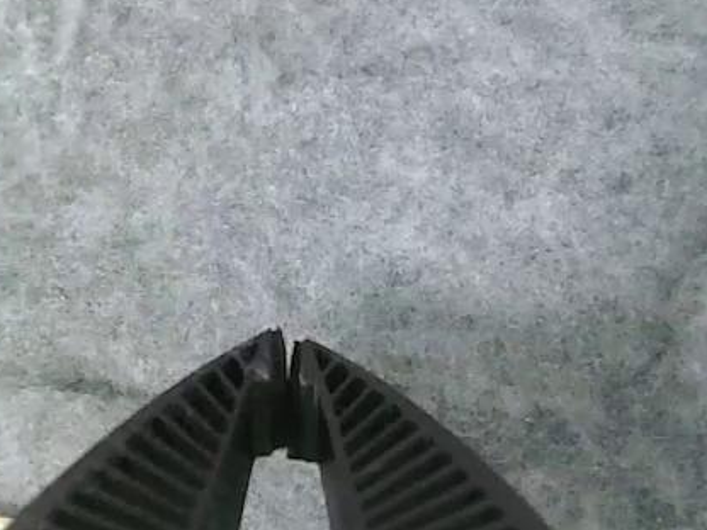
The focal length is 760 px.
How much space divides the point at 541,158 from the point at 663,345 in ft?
0.149

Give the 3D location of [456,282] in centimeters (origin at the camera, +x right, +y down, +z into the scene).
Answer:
(2.1, 0.4, 16.0)

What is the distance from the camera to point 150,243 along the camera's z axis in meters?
0.168

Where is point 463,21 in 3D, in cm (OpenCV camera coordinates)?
(2.5, -5.6, 17.4)

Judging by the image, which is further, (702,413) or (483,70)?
(483,70)

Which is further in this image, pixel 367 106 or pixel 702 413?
pixel 367 106

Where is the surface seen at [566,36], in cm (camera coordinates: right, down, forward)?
(4.8, -5.1, 17.0)

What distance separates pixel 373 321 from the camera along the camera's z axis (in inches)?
6.27

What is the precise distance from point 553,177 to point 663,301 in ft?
0.110

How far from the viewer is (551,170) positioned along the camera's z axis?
0.164 meters

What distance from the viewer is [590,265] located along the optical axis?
0.158 meters

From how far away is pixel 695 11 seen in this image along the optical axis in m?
0.168

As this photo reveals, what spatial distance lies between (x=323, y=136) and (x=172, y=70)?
4.0cm

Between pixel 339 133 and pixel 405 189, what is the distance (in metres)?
0.020

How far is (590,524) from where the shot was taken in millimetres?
145

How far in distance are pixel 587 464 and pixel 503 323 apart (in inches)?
1.20

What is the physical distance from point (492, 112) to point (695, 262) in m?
0.052

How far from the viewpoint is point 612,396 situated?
0.150 m

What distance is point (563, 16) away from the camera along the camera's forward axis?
0.171 m

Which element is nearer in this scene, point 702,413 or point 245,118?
point 702,413

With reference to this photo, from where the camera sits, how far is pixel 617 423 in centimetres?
14.9
